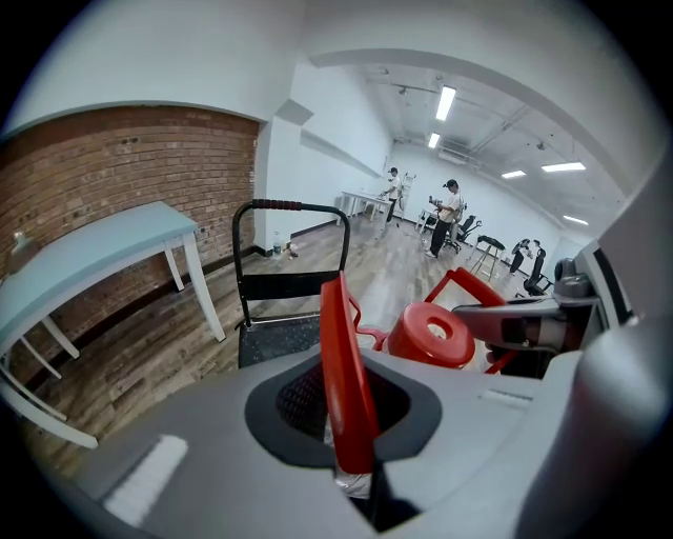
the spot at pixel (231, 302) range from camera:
108.7 centimetres
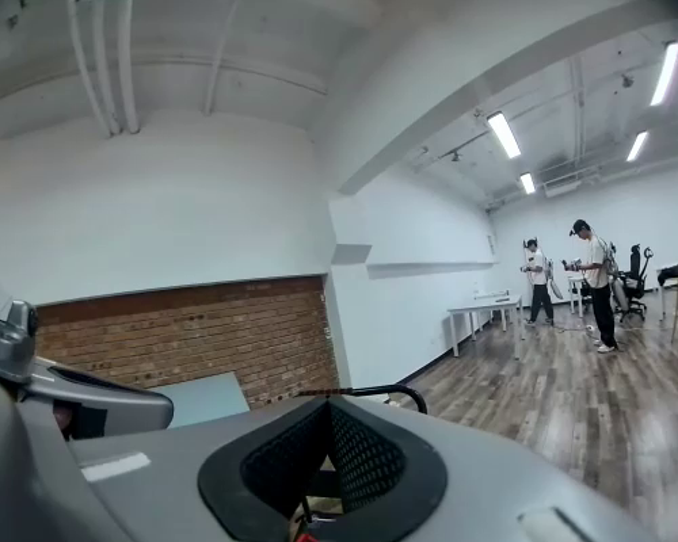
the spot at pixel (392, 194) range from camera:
270.4 centimetres
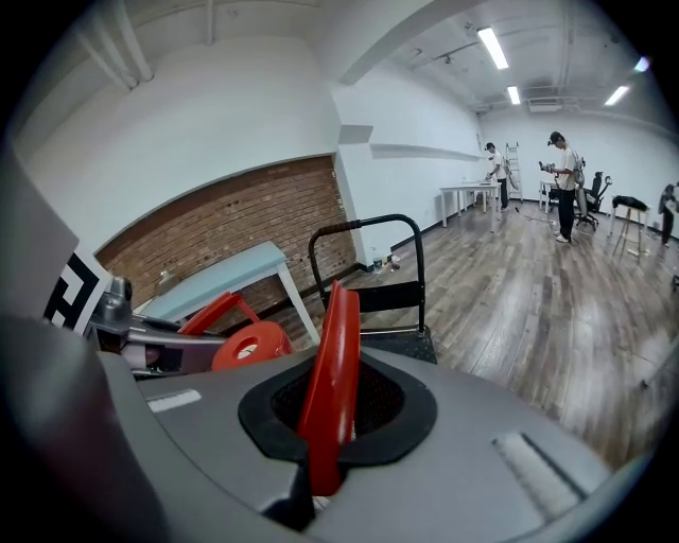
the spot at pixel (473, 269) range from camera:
137.2 centimetres
